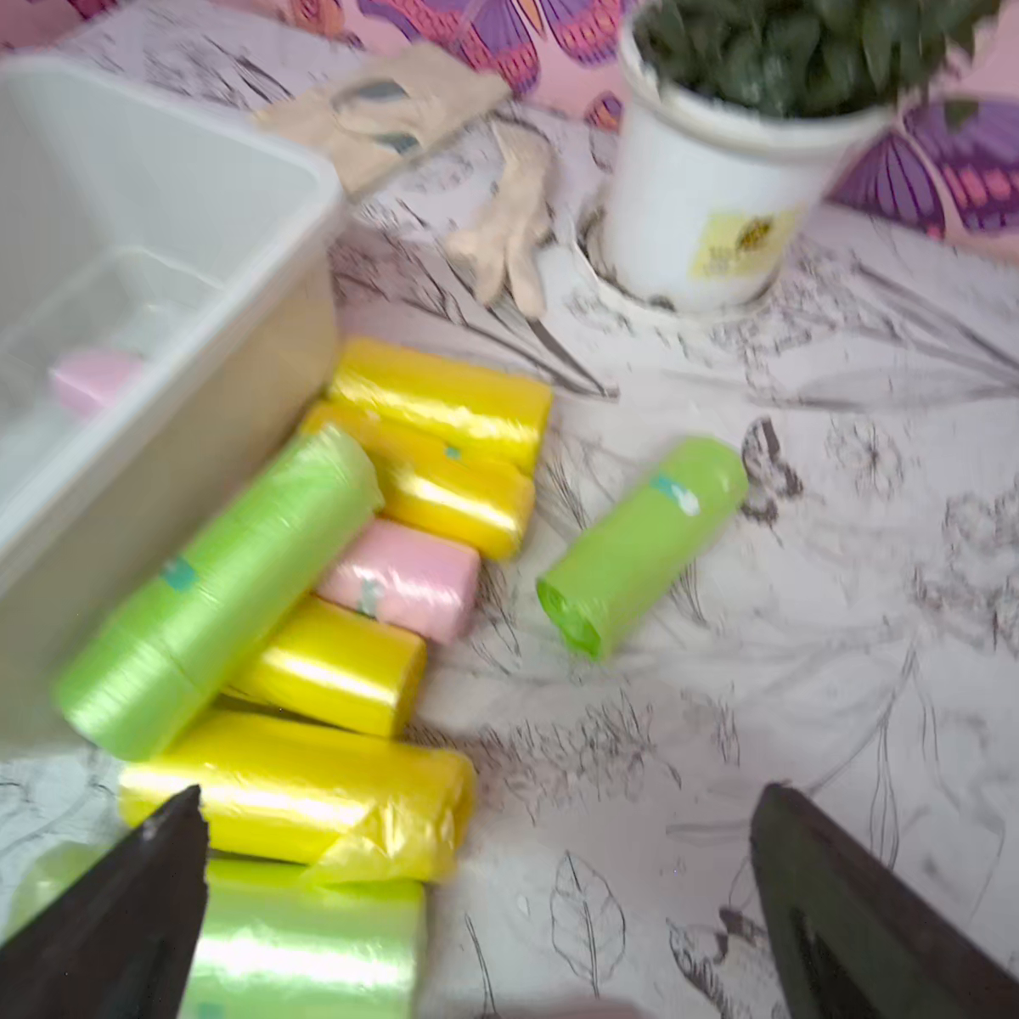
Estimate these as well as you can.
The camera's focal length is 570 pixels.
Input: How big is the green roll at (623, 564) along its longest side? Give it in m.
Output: 0.136
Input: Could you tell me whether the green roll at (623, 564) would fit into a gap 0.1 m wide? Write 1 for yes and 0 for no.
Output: 1
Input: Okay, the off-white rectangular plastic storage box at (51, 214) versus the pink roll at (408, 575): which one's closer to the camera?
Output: pink roll
